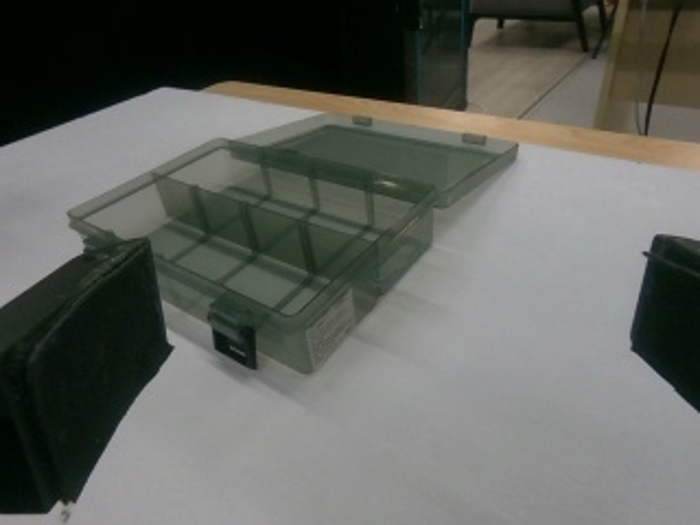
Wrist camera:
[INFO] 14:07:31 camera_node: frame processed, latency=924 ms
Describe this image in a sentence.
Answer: An open, see-through plastic box with dividers sits on a white surface between two dark gripper fingers.
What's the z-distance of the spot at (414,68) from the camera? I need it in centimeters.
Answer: 163.3
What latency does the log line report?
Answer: 924 ms
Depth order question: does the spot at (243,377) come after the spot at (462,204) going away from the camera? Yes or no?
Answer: No.
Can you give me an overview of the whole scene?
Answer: A smoky, translucent divided box lies open and appears empty on a white-covered table with a wooden edge. Dark gripper fingers come in from the left and right sides. Behind the table there is a large dark area, some light flooring and part of a piece of furniture with dark legs.
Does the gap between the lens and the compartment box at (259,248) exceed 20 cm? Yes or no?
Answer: Yes.
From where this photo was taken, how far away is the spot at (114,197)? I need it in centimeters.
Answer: 32.4
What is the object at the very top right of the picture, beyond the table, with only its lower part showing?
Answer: It looks like a chair or other seat with dark legs.
